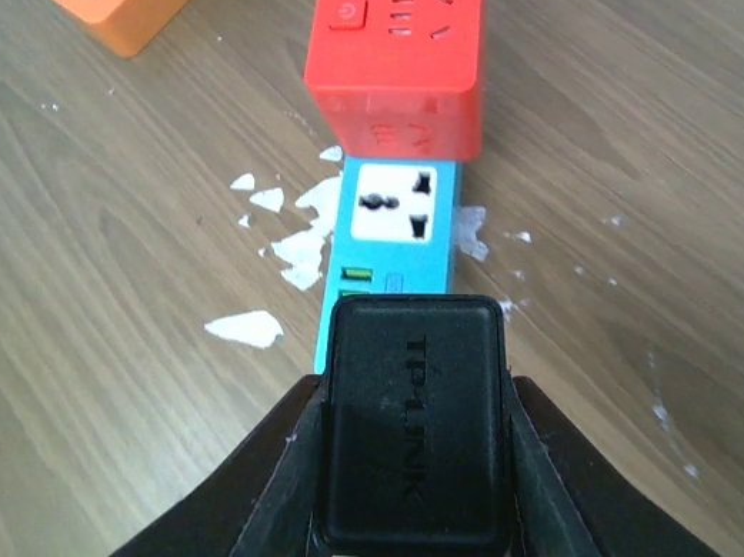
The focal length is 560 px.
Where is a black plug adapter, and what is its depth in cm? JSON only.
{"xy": [416, 472], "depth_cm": 7.8}
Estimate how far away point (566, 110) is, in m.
0.274
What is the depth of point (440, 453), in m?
0.079
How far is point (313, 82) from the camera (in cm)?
18.9
